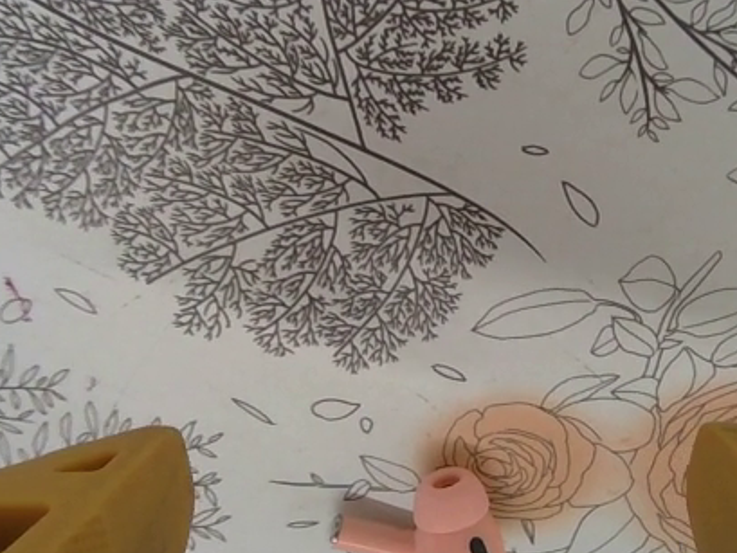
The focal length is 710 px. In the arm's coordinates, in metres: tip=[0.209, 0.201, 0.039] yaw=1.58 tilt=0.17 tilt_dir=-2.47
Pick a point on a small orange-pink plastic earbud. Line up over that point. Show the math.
Small orange-pink plastic earbud: at (438, 530)
Spot straight below the gripper: (457, 349)
Gap right in the image ≈ -0.002 m
Gap up in the image ≈ -0.029 m
Image right, in the arm's axes = (cos(yaw), sin(yaw)) = (cos(1.58), sin(1.58)) = (-0.009, 1.000)
Image up, in the arm's axes = (-sin(yaw), cos(yaw)) = (-1.000, -0.009)
Move = gap right * image right + gap up * image up = -0.002 * (-0.009, 1.000) + (-0.029) * (-1.000, -0.009) = (0.029, -0.002) m
New position = tip + move = (0.209, 0.201) + (0.029, -0.002) = (0.238, 0.199) m
Distance to move = sqrt(0.029^2 + (-0.002)^2) = 0.029 m
Lined up to begin with (within 0.02 m)? 0.029 >= 0.02, so no
